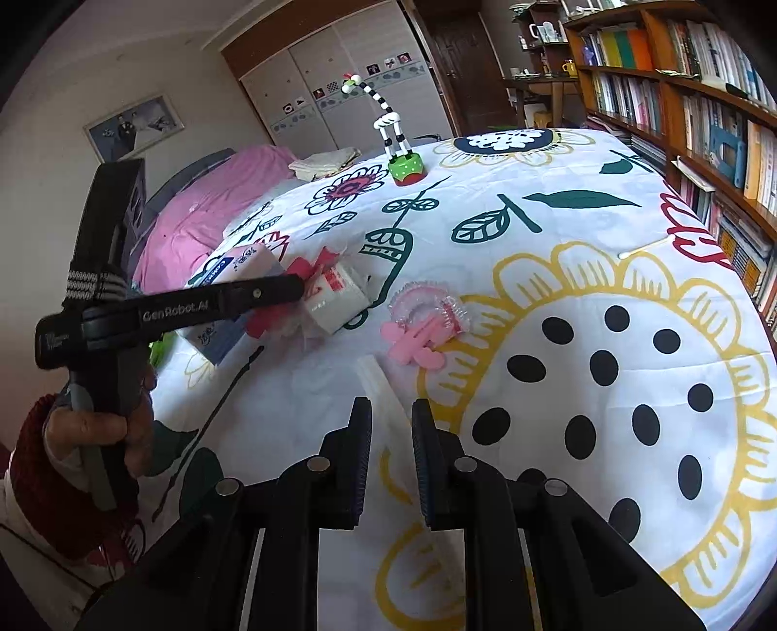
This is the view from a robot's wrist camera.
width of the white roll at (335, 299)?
40 mm
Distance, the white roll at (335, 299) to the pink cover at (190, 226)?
1648 mm
